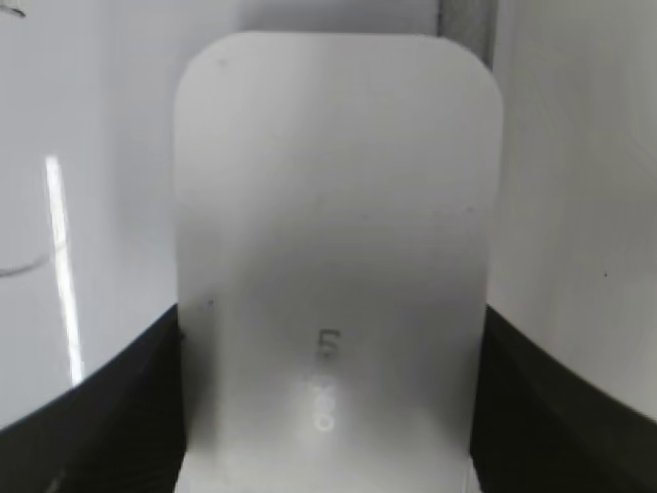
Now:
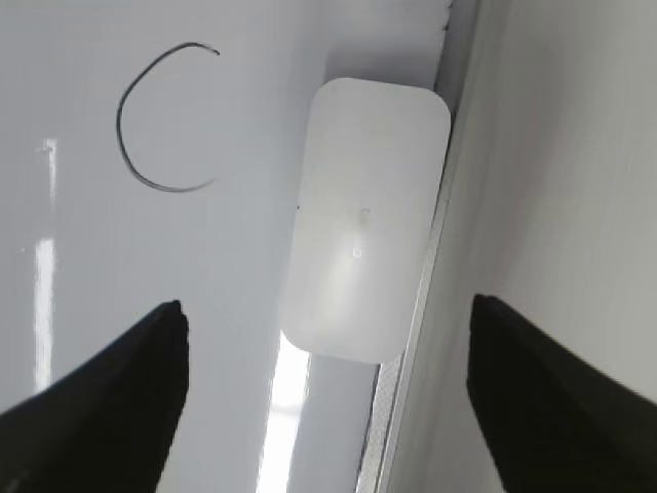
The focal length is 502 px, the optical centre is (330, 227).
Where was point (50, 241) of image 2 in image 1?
out of view
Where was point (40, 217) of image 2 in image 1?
out of view
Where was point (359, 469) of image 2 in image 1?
out of view
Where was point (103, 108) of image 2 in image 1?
out of view
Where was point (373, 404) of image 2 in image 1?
out of view
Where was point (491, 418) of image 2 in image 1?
on the gripper
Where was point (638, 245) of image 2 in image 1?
out of view
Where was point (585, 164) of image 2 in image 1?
out of view
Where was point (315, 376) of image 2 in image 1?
out of view
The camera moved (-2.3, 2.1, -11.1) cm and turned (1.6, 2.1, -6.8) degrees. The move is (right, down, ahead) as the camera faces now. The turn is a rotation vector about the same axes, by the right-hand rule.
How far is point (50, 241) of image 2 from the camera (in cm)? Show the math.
Same point in image 1: out of view, so can't triangulate
Depth: about 27.4 cm
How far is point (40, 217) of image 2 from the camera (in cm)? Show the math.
Same point in image 1: out of view, so can't triangulate
Depth: about 27.1 cm
